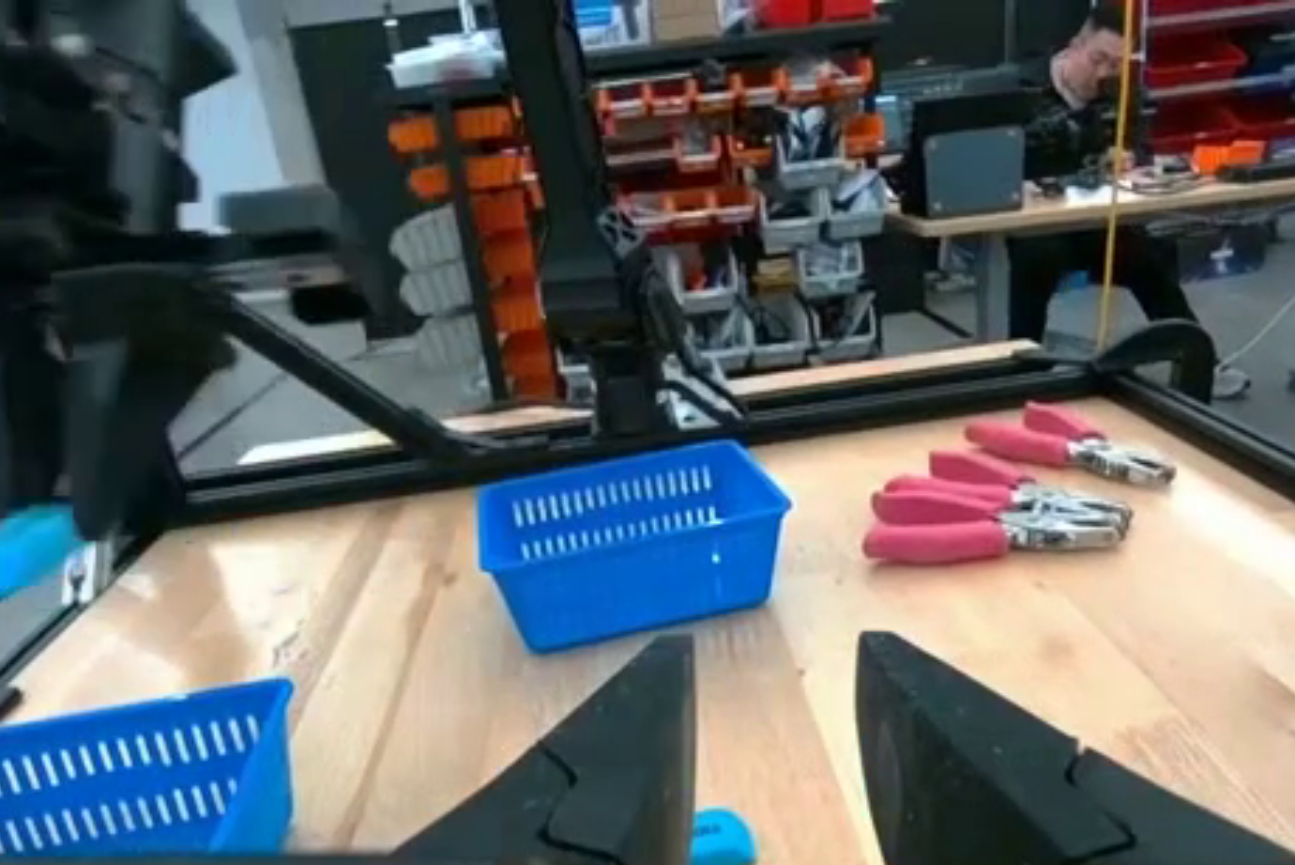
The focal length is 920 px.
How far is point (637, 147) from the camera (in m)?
2.06
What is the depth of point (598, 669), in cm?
43.7
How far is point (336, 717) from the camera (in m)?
0.43
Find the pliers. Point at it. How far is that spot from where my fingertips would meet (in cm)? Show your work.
Where the fingertips would meet: pixel (774, 667), depth ≈ 10.9 cm
Pliers: pixel (1054, 438), depth ≈ 59.0 cm
Forward = object depth - fingertip depth = 59.0 - 10.9 = 48.1 cm
Right of the fingertips ≈ 22.8 cm
Down from the fingertips ≈ -6.6 cm
Total distance = √(forward² + right² + down²) = √(48.1² + 22.8² + (-6.6)²) = 53.6 cm
